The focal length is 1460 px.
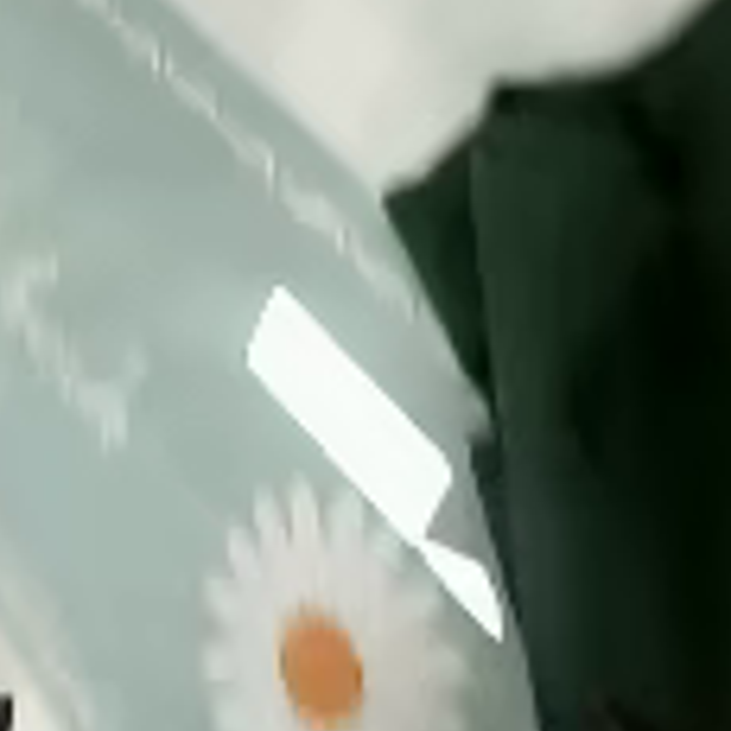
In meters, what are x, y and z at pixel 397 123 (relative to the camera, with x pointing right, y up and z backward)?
(0.008, 0.061, -0.376)

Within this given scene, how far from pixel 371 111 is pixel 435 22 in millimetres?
31

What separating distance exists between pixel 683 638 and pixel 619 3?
0.444 ft

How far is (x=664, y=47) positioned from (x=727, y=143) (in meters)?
0.03

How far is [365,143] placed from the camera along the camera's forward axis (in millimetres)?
385

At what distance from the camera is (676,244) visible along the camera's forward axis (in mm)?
300

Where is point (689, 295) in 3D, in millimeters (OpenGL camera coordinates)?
(66, 14, -304)

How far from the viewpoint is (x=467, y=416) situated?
1.194ft

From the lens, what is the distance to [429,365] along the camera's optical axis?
14.69 inches

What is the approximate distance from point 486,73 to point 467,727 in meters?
0.16

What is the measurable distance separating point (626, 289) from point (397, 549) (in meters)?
0.12

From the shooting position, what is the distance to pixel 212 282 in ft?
1.44

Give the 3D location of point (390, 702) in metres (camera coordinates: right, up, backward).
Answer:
(0.007, -0.092, -0.394)

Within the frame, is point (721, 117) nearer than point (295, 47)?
Yes

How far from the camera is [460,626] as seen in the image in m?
0.37

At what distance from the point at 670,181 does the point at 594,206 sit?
0.02m

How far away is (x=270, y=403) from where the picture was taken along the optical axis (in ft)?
1.39

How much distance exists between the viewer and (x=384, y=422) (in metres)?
0.39

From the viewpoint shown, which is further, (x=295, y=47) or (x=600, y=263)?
(x=295, y=47)

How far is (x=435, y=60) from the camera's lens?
1.195ft
